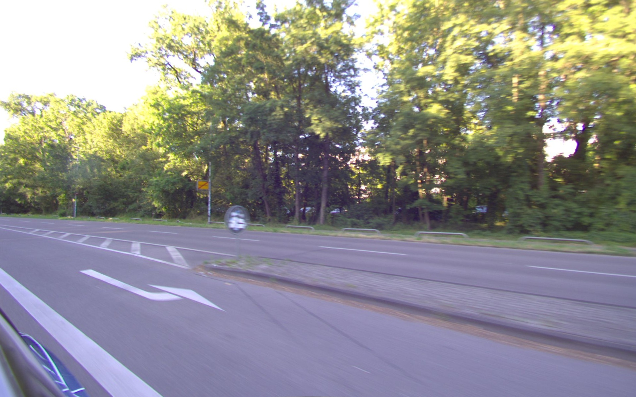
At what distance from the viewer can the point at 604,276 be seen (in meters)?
6.35

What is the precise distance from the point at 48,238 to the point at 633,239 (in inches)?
976

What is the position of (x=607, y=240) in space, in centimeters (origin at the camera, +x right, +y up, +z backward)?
(1076, -152, -1209)

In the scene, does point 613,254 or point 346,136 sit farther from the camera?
point 346,136

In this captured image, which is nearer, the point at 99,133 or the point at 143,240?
the point at 143,240

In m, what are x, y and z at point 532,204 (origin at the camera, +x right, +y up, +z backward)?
(9.47, -0.29, -14.24)

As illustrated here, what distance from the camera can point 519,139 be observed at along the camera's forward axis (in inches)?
482

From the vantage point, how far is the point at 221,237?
1558 cm

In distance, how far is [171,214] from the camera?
102 ft

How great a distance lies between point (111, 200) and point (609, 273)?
140 ft

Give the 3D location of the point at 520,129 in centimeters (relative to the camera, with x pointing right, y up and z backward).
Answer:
(746, 237, -1188)

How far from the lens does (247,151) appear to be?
28606mm

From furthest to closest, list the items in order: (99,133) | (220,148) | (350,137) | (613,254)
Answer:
(99,133) → (350,137) → (220,148) → (613,254)

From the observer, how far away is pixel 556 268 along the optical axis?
7.04 metres

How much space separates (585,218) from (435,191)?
19.5ft

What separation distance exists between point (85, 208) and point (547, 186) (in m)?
45.8

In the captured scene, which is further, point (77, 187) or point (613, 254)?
point (77, 187)

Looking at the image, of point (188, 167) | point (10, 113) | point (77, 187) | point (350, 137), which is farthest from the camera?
point (10, 113)

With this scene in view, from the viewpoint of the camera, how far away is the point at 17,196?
50.3m

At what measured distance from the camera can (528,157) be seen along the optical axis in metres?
14.0

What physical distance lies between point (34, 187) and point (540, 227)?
61.3 m

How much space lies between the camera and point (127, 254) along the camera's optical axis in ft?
33.5

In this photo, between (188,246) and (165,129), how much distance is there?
1991 cm
